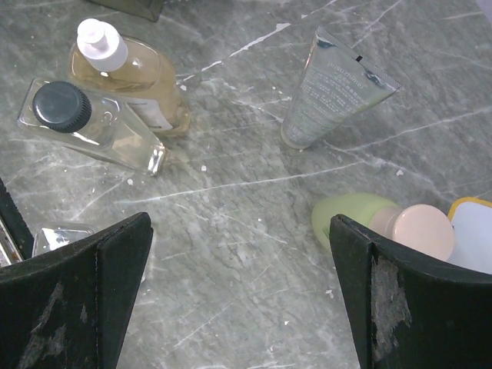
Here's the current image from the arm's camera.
What's the sideways correction so the jaws line up with the peach cap located at (377, 224)?
Right by 10.7 centimeters
The peach cap located at (377, 224) — how far ahead of the fingertips along the approach axis?
5.0 centimeters
How far is the cream bottle located at (131, 69) from the end of the gripper fingers?
17.2 centimeters
Would moving the gripper 19 centimeters in its pointing direction leave it still before the whiteboard located at (473, 237)? True or false?
False
Say whether the arm needs to shift left or right to align with the whiteboard located at (473, 237).
Right
Which side would I find the grey tube located at (331, 85) on relative to my fingers, left or right?
Right
